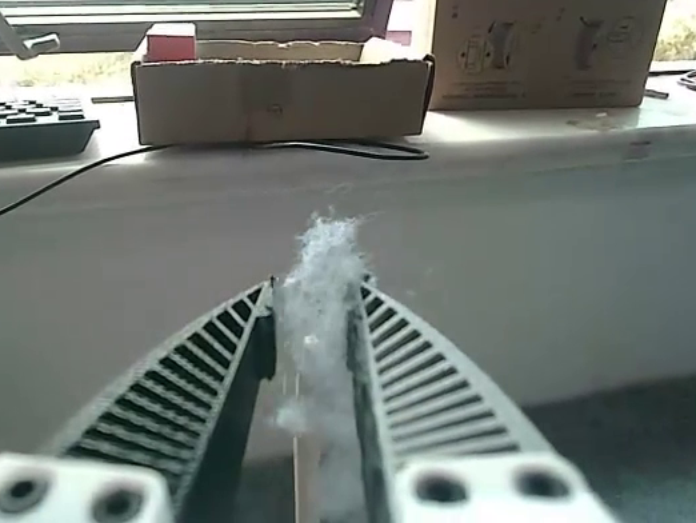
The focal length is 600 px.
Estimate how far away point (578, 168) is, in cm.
44.5
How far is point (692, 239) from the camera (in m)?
0.509
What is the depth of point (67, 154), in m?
0.356
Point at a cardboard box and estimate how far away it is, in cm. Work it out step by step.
Pixel: (248, 92)
Opposite edges: (135, 94), (430, 87)
Span in the image = sqrt((430 - 135)^2 + (94 - 87)^2) = 295 px
Actual span ≈ 17.6 cm
Depth = focal length * actual span / span in the image = 600 * 17.6 / 295 = 35.8 cm
